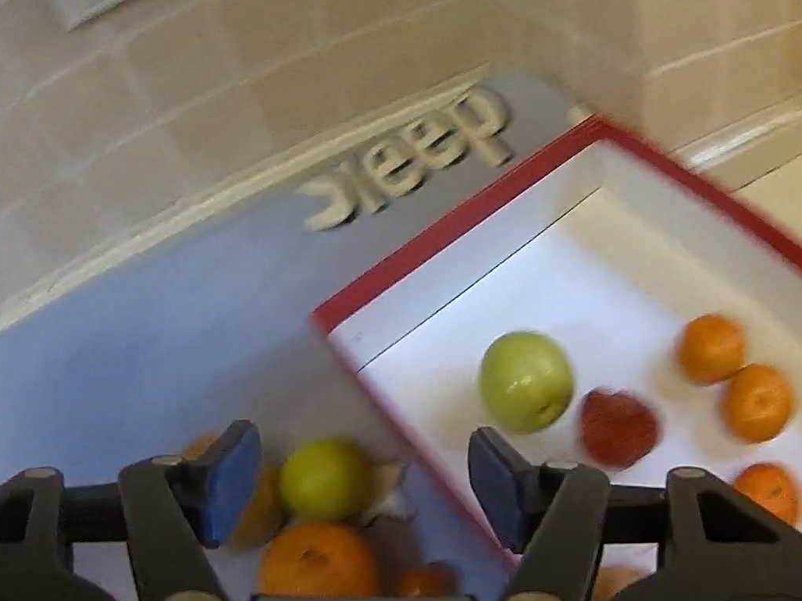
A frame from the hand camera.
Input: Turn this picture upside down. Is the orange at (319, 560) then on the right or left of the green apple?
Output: Right.
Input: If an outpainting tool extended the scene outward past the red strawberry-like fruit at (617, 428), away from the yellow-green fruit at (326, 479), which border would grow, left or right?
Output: Right.
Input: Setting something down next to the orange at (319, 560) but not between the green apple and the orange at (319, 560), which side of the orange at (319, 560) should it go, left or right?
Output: Left.
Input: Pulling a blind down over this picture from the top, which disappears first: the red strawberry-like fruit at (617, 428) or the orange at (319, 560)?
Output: The red strawberry-like fruit.
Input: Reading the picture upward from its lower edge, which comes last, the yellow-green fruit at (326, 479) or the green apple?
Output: The green apple.
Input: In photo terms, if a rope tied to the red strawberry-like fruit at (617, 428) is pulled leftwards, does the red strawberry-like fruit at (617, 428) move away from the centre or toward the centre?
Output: Toward the centre.
